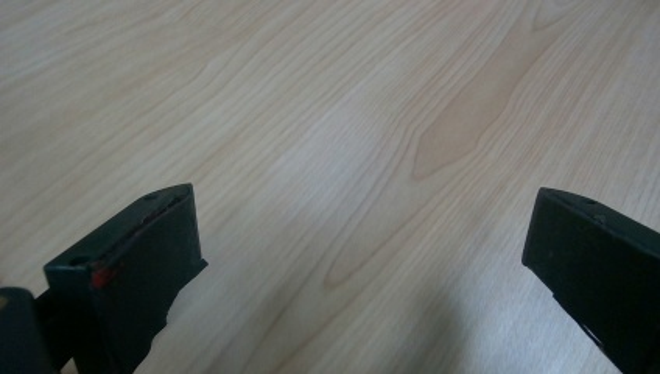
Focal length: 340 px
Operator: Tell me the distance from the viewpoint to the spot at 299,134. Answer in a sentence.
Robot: Judging by eye, the spot at 299,134 is 6.3 in from the camera.
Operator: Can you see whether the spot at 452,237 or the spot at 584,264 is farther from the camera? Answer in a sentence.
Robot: In this photo, of the spot at 452,237 and the spot at 584,264, the more distant one is the spot at 452,237.
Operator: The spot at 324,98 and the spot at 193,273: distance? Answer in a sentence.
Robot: The actual distance between the spot at 324,98 and the spot at 193,273 is close to 4.4 in.
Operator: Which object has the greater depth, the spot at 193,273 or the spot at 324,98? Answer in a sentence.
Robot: When the spot at 193,273 and the spot at 324,98 are compared by camera distance, the farther is the spot at 324,98.
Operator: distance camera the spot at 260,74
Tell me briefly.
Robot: The spot at 260,74 is at a depth of 7.2 in.
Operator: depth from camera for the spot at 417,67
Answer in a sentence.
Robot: The distance from the camera to the spot at 417,67 is 7.1 in.
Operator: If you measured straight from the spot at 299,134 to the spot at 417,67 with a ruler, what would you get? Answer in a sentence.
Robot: Between the spot at 299,134 and the spot at 417,67, the distance is 3.0 in.
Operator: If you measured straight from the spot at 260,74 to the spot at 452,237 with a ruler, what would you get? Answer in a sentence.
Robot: The actual distance between the spot at 260,74 and the spot at 452,237 is close to 5.0 in.
